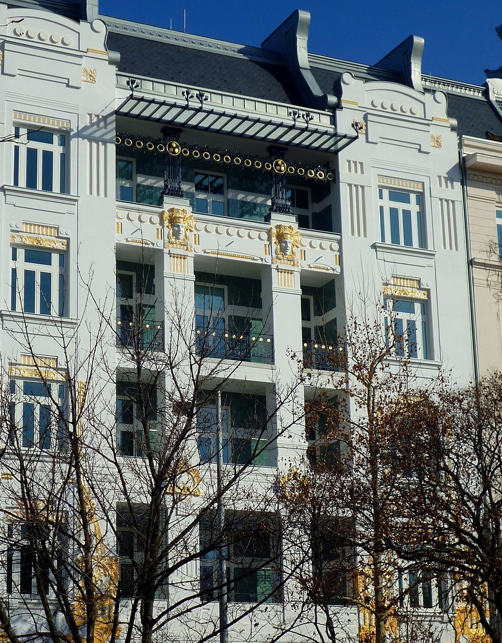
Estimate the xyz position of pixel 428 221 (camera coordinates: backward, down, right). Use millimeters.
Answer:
(-40365, -3310, 5855)

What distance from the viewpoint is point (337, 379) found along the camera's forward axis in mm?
37162

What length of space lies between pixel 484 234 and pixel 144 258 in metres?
12.0

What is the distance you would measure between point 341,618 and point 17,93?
58.0 ft

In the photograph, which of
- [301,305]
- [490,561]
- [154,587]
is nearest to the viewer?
[154,587]

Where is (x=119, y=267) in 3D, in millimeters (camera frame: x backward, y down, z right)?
(-37372, -1660, -4009)

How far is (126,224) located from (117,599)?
2162 centimetres

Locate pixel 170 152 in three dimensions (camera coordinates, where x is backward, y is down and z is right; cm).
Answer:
(-3697, -510, -243)

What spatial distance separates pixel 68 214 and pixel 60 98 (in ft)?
11.9

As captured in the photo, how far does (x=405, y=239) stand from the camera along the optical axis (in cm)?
4024

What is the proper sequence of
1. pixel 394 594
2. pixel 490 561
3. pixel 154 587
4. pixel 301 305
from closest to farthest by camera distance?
1. pixel 154 587
2. pixel 490 561
3. pixel 394 594
4. pixel 301 305

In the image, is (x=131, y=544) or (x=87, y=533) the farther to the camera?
(x=131, y=544)

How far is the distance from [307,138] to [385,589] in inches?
613

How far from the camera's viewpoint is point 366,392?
3061 cm

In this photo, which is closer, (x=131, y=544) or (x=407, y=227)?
(x=131, y=544)

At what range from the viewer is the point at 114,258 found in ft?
114

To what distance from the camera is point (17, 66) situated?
35.8 metres

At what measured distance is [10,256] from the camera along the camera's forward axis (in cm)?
3422

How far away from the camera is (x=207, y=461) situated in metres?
18.0

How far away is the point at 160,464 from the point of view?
677 inches

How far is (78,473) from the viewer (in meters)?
16.4

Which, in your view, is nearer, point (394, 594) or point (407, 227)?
point (394, 594)

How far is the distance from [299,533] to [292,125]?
1364cm
